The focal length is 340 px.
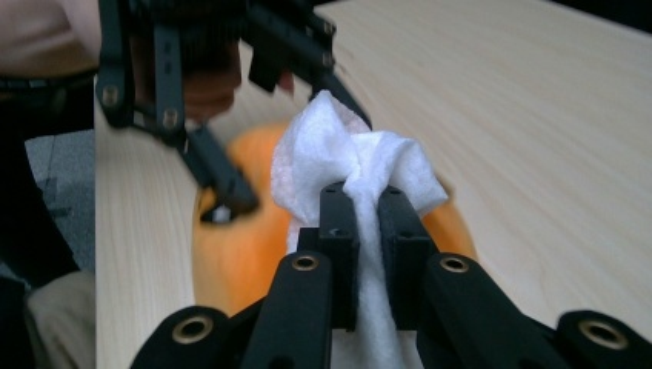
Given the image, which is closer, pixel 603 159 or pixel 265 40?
pixel 265 40

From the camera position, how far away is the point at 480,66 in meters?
0.363

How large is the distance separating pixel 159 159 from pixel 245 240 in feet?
0.741

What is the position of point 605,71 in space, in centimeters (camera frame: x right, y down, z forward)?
(28.8, -11.6, 34.2)

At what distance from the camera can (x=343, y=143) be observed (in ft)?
0.312

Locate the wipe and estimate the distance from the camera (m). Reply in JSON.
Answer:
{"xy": [354, 163], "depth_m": 0.095}

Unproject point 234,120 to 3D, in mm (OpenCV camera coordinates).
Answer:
(-89, -62, 325)

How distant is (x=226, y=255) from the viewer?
0.104 meters

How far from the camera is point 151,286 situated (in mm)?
208

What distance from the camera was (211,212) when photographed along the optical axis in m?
0.121

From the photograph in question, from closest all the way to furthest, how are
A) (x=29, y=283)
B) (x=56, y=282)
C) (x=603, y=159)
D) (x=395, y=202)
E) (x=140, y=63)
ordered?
1. (x=395, y=202)
2. (x=140, y=63)
3. (x=603, y=159)
4. (x=56, y=282)
5. (x=29, y=283)

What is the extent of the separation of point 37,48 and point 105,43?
145 mm

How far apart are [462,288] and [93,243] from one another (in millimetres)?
1307

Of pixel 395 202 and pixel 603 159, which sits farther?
pixel 603 159

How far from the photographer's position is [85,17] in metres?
0.186

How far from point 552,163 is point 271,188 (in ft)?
0.795

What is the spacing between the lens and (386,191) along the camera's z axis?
95 millimetres

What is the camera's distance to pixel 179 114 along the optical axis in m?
0.131
